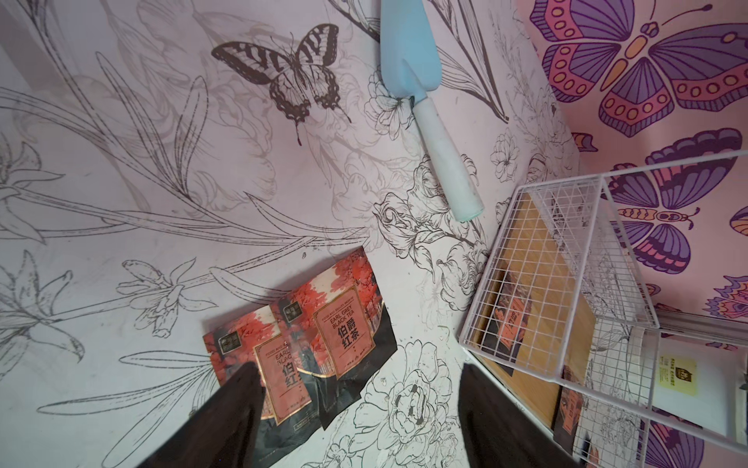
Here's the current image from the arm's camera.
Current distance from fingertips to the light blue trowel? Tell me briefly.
Around 228 mm, I'd say.
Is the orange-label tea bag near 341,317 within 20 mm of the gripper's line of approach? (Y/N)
N
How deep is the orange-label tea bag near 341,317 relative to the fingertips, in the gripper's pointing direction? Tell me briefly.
I'd say 73 mm.
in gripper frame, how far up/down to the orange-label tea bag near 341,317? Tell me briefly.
Shift 44 mm down.
